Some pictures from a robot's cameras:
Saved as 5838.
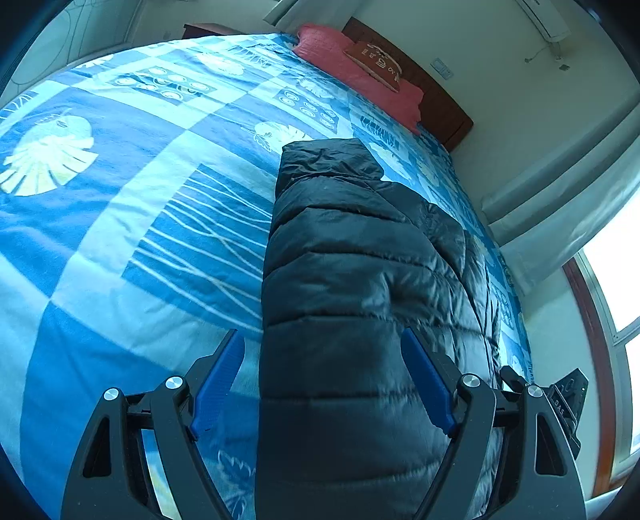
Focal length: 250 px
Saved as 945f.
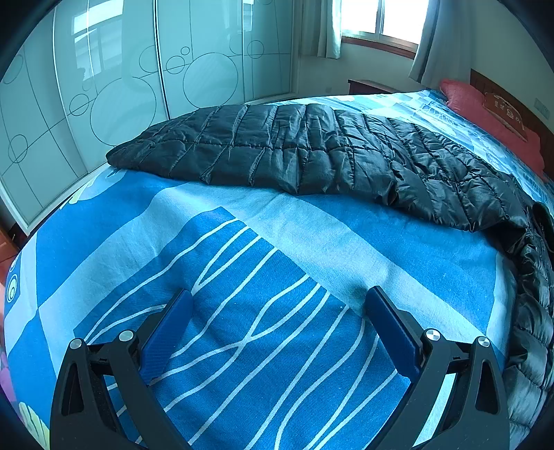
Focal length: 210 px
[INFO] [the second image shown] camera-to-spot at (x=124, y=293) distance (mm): 97
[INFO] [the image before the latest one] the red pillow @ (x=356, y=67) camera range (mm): 933
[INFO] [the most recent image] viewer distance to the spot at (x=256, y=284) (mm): 103
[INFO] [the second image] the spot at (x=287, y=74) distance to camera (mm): 1772
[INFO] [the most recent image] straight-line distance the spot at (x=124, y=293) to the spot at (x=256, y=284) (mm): 81
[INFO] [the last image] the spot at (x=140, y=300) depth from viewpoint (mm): 96
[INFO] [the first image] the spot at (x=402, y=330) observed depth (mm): 129
